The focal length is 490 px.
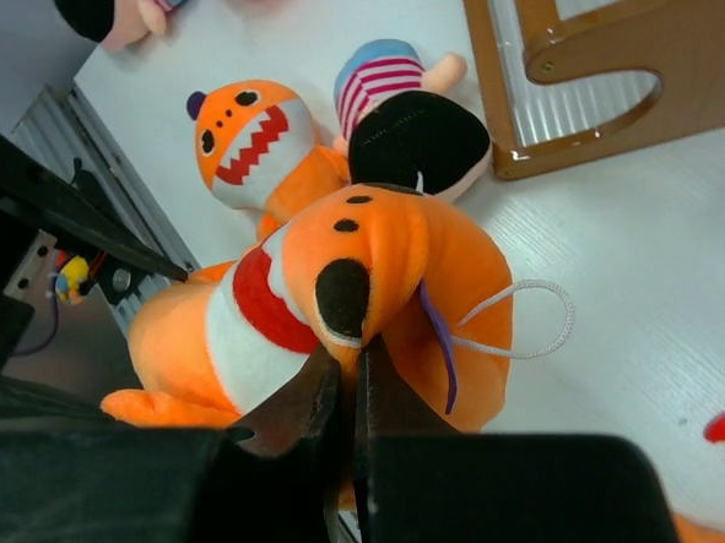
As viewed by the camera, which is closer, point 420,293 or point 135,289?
point 420,293

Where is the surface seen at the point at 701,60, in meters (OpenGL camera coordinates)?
(0.188, 0.117, -0.263)

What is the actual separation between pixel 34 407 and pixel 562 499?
0.25 metres

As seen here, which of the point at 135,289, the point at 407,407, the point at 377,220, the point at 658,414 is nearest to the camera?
the point at 407,407

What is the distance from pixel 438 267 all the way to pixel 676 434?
289mm

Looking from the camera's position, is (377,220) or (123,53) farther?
(123,53)

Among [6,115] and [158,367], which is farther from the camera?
[6,115]

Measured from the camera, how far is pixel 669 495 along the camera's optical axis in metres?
0.33

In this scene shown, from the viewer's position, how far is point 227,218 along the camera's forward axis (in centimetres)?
54.0

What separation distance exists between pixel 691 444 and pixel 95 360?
61.5cm

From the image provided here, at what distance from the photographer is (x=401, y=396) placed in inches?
3.58

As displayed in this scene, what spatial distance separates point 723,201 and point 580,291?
0.12 metres

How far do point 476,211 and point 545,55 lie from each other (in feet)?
0.60

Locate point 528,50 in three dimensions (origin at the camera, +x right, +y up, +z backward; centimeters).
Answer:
(8.6, 11.5, -25.0)

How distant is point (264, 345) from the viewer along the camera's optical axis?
0.506 feet

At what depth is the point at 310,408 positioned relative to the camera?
0.09 metres

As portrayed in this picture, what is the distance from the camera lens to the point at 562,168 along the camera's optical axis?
391 millimetres

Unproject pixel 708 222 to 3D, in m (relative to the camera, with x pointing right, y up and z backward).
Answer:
(0.251, 0.036, -0.343)

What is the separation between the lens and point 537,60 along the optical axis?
25.1cm

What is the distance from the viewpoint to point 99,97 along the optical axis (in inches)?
26.66

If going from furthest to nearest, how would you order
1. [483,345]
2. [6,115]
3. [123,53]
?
[6,115] → [123,53] → [483,345]

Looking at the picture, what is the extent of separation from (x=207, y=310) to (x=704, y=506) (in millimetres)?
351

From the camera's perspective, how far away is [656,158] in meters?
0.36
